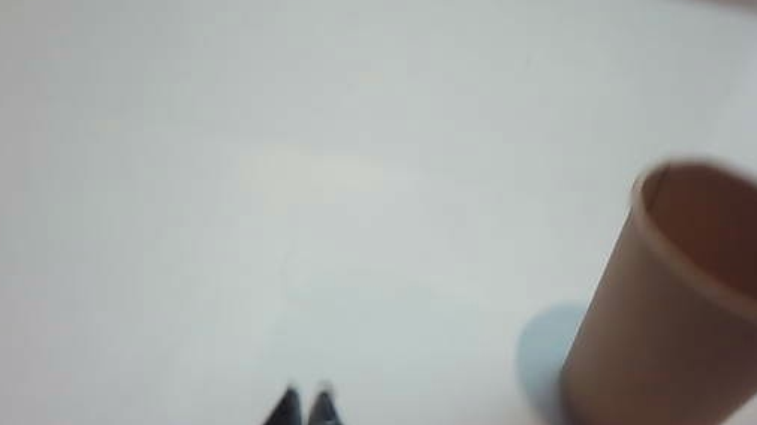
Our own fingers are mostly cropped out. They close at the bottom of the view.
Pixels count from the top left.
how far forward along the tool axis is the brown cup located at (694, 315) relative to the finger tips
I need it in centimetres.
roughly 8.9cm
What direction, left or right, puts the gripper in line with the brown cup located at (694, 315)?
right
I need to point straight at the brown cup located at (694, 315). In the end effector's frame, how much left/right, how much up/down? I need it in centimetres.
10.4cm right; 6.2cm down
